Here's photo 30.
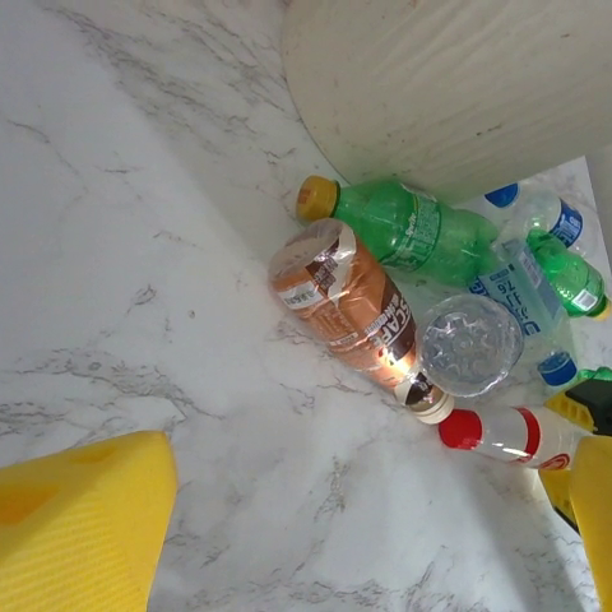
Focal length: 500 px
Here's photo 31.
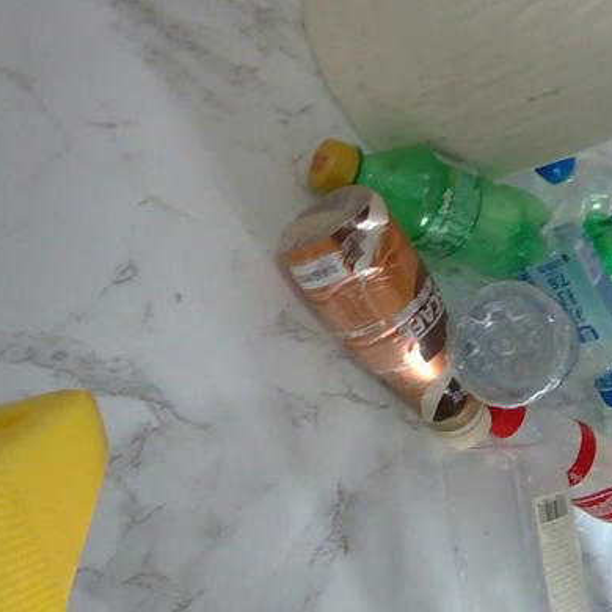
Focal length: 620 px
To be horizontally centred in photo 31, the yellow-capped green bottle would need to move left.
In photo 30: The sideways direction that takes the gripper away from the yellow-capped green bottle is left.
